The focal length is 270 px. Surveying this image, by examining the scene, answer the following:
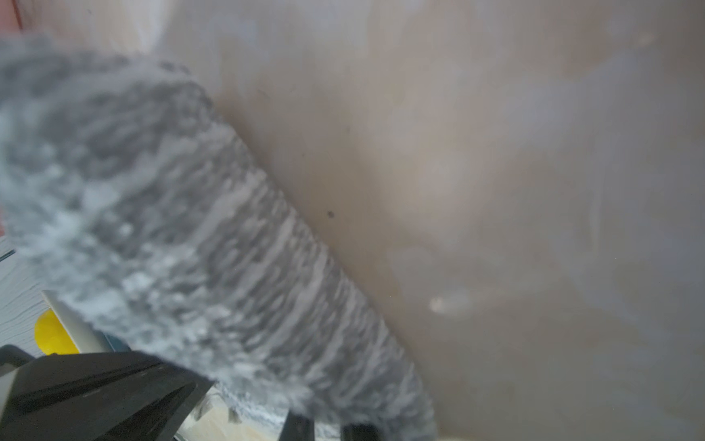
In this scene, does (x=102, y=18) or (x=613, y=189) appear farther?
(x=102, y=18)

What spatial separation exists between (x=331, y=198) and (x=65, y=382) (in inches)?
5.26

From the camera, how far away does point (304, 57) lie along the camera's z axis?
59 millimetres

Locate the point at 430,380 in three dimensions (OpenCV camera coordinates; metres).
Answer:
(0.021, 0.042, 0.075)

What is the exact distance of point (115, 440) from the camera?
11.5cm

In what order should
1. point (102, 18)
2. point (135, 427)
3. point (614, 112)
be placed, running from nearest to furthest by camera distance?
1. point (614, 112)
2. point (102, 18)
3. point (135, 427)

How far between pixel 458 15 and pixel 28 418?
0.562 ft

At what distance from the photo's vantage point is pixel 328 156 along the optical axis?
6.5 centimetres

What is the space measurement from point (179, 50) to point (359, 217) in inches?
2.87

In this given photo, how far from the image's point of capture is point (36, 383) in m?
0.098

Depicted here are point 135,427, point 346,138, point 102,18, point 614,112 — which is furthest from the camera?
point 135,427

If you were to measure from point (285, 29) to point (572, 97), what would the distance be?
0.054 metres

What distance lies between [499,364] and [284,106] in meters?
0.076

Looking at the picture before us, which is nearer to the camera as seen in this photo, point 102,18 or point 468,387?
point 468,387

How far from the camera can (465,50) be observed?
0.149 feet

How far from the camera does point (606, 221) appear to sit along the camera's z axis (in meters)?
0.044

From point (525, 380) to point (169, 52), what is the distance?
0.128m

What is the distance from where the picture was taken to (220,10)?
0.067 m

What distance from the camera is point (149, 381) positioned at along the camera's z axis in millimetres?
111

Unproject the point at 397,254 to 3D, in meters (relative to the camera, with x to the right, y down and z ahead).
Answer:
(0.011, 0.008, 0.066)

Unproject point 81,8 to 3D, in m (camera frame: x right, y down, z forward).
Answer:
(-0.108, -0.078, 0.105)

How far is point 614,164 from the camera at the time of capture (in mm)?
41

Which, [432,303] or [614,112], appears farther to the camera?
[432,303]
